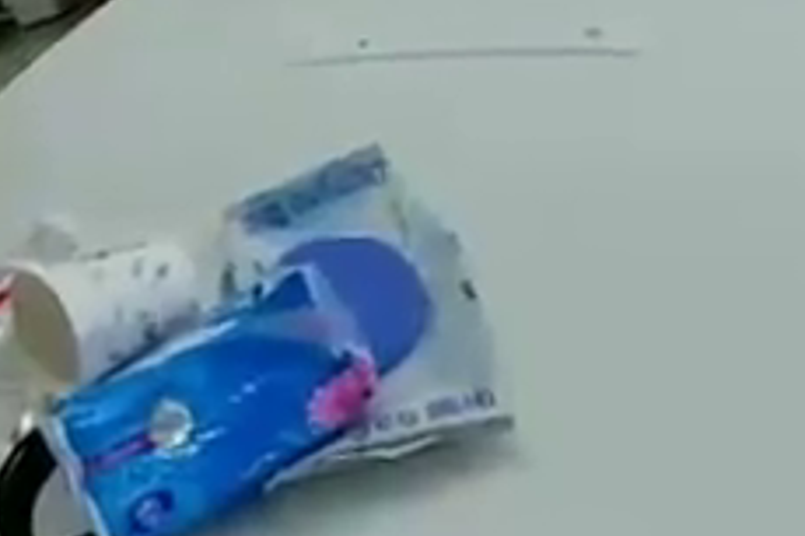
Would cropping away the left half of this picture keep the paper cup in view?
no
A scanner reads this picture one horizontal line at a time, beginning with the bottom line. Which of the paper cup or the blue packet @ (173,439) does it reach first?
the blue packet
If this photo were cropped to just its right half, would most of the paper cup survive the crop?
no
